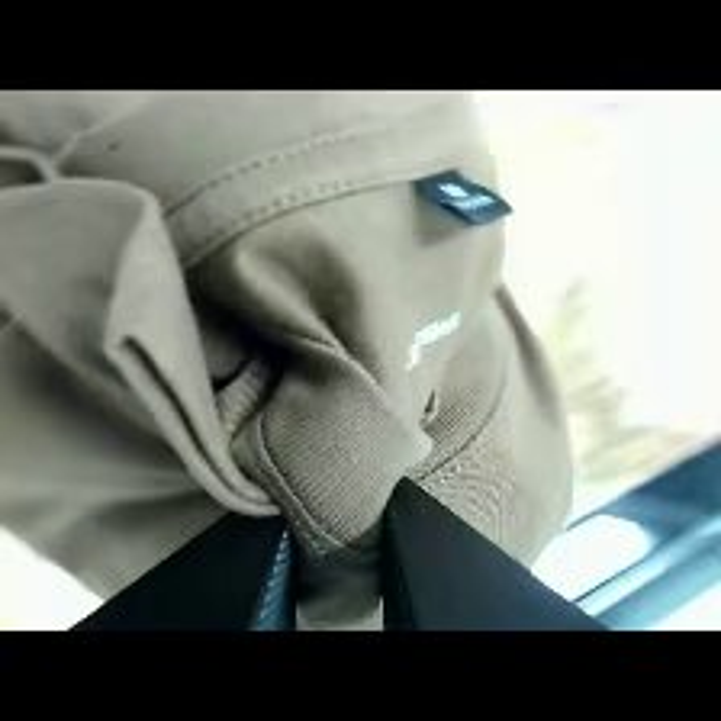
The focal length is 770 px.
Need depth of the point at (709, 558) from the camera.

approx. 406mm

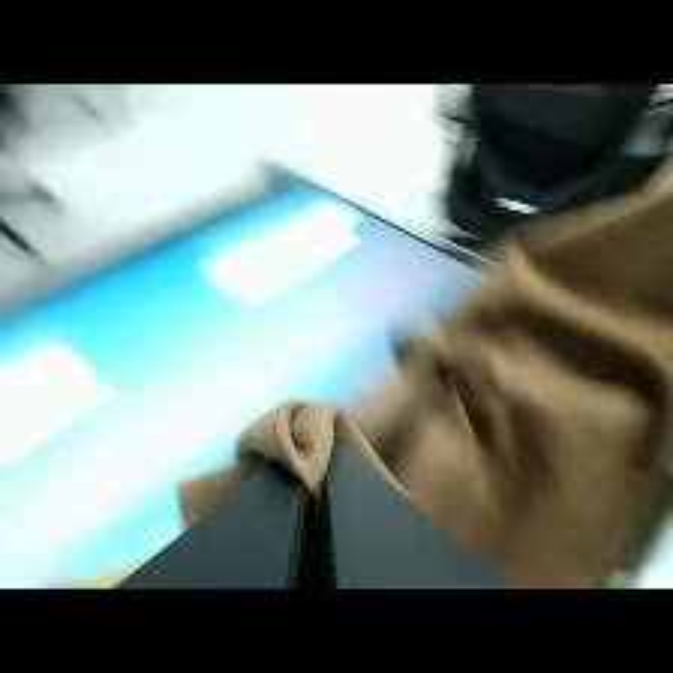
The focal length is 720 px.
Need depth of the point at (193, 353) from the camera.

approx. 1062mm

